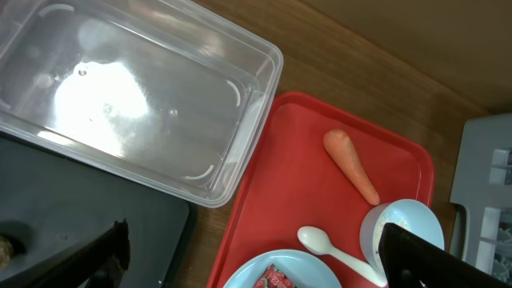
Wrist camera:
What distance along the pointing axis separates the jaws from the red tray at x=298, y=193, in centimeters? About 23.3 cm.
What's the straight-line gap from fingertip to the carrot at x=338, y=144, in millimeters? Distance is 293 mm.
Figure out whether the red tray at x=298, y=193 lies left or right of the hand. Going by the photo, right.
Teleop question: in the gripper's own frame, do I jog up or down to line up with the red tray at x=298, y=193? Go down.
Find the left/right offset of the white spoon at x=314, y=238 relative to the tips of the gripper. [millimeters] 79 mm to the right, approximately.
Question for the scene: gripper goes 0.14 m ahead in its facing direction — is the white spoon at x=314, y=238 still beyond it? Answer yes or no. Yes.
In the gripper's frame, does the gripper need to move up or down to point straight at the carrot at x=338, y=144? You'd move down.
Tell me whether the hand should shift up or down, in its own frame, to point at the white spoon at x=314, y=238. The gripper should go down.
